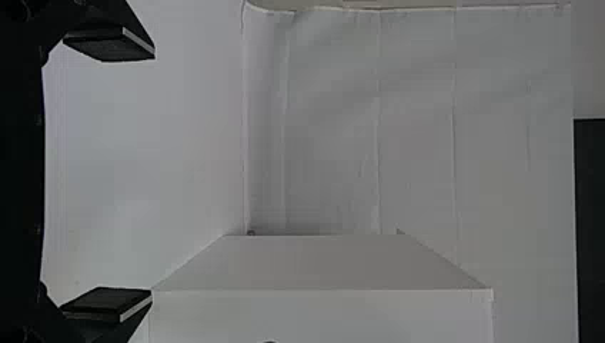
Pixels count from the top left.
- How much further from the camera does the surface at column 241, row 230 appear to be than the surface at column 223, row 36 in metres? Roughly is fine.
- 0.15 metres
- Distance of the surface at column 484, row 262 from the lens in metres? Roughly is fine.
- 0.93 metres
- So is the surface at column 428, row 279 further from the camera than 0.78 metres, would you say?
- No
